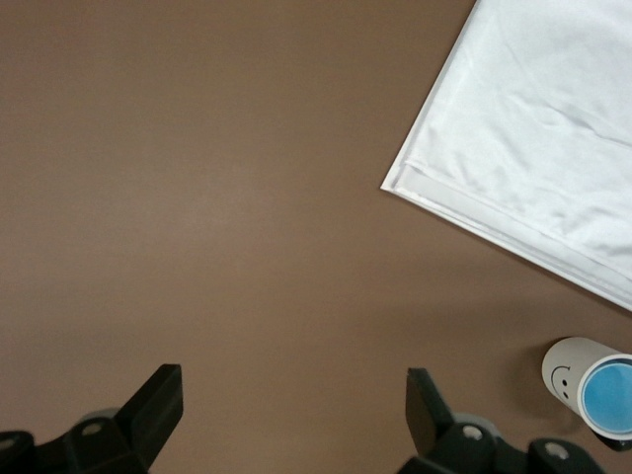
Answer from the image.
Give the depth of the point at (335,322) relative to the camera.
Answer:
Somewhere near 51.4 centimetres.
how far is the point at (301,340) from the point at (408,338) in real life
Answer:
They're about 14.3 centimetres apart.
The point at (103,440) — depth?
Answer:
10.0 centimetres.
